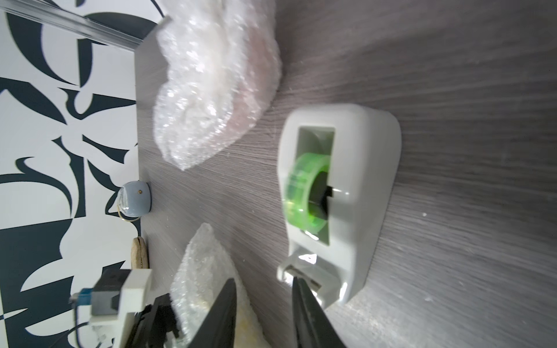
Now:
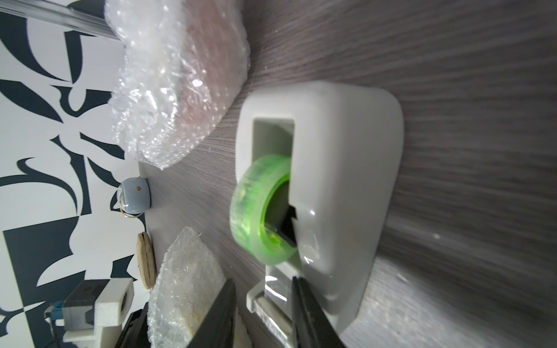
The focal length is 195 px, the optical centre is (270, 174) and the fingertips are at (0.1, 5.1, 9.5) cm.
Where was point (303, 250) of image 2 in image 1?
[332, 222]
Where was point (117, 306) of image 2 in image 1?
[142, 292]
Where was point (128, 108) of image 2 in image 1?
[175, 113]
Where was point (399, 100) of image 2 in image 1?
[398, 119]
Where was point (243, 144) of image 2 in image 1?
[288, 145]
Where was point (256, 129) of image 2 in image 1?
[299, 134]
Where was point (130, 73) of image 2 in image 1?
[180, 86]
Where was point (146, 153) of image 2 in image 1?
[179, 154]
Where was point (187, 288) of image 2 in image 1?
[207, 277]
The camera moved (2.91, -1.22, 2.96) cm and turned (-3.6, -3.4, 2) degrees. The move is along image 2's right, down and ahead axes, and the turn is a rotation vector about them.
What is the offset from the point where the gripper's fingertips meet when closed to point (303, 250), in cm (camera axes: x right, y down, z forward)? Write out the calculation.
Match in image 1: (332, 222)
Lens distortion: small
With the camera's turn undone = (332, 222) rotated by (3.6, 3.4, -2) degrees = (346, 208)
Parallax in x = 346 - 303 = 43 px
Pixels from centre = 346 - 270 = 76 px
Depth = (focal length * move right - pixels from centre * move ahead) / parallax = (195 * 2.91 - 76 * 2.96) / 43 = (567.45 - 224.96) / 43 = 342.49 / 43 = 8.0 cm
Right of the camera ~ 1.3 cm
Down from the camera ~ 2.9 cm
From the fingertips = (right, down, depth) - fingertips = (1.3, 2.9, 8.0) - (0.1, 5.1, 9.5) = (1.2, -2.2, -1.5) cm
Between the fingers? no
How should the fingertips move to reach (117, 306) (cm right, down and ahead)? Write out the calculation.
Match in image 1: (142, 292)
Lens distortion: small
With the camera's turn undone = (142, 292) rotated by (3.6, 3.4, -2) degrees = (166, 276)
Parallax in x = 166 - 117 = 49 px
Pixels from centre = 166 - 270 = -104 px
Depth = (focal length * move right - pixels from centre * move ahead) / parallax = (195 * 2.91 - (-104) * 2.96) / 49 = (567.45 - (-307.84)) / 49 = 875.29 / 49 = 17.9 cm
Right of the camera ~ -14.0 cm
Down from the camera ~ 11.3 cm
From the fingertips = (right, down, depth) - fingertips = (-14.0, 11.3, 17.9) - (0.1, 5.1, 9.5) = (-14.1, 6.2, 8.4) cm
Between the fingers? no
